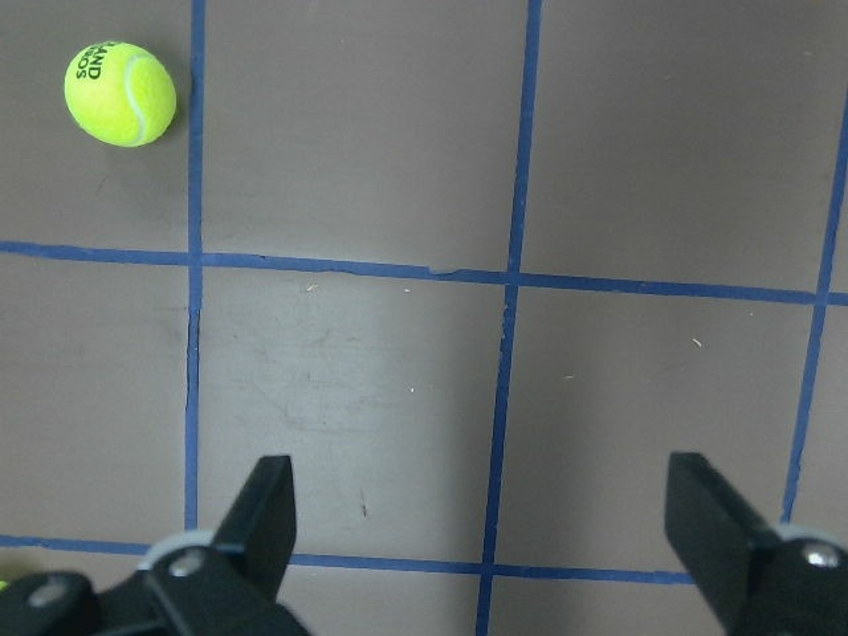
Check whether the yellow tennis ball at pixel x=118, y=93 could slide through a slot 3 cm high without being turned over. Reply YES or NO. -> NO
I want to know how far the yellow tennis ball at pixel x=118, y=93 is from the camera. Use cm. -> around 38.6 cm
